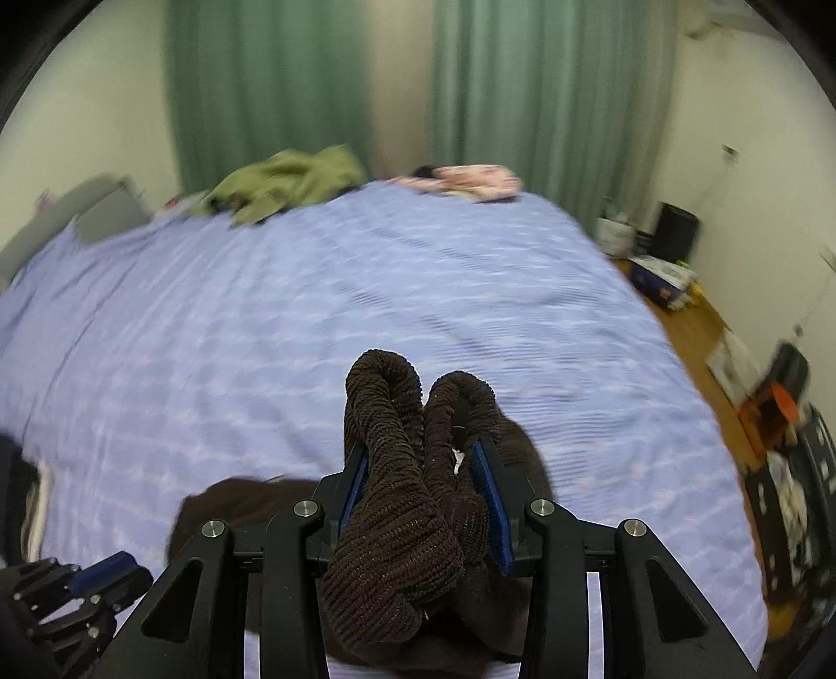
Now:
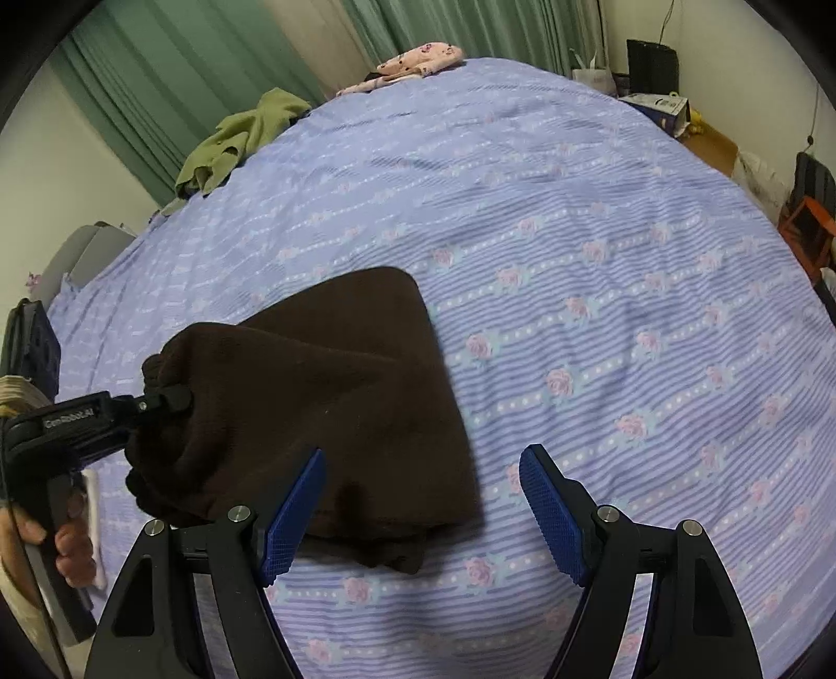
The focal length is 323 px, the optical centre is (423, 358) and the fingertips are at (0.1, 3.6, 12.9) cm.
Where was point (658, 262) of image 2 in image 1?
[626, 498]
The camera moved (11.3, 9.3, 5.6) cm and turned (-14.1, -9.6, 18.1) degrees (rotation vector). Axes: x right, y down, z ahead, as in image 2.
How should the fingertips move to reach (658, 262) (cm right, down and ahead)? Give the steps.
Match in image 1: (626, 498)
Lens distortion: too large to triangulate
Depth by eye ~ 22.1 cm
Right of the camera ~ 20.8 cm
Down from the camera ~ -8.5 cm
From the fingertips = (right, down, depth) - fingertips = (20.8, -8.5, 22.1) - (0.1, 3.6, 12.9) = (20.7, -12.1, 9.2) cm
Between the fingers? no
